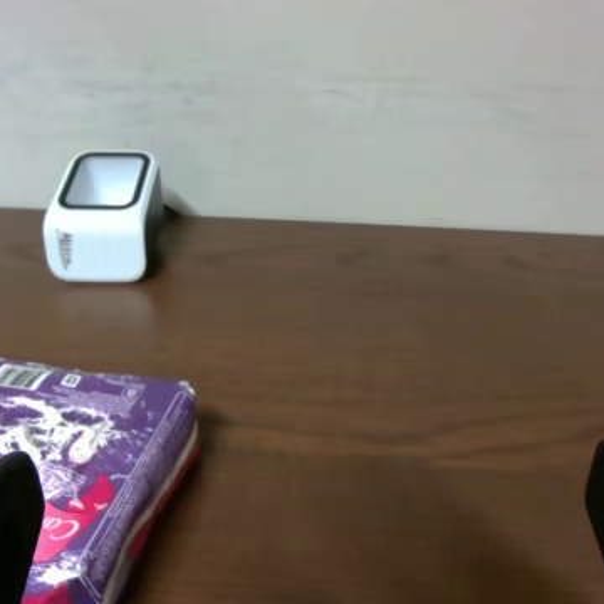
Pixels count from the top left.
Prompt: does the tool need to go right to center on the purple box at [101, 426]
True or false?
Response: false

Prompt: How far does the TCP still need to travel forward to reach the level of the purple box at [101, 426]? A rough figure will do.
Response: 5 in

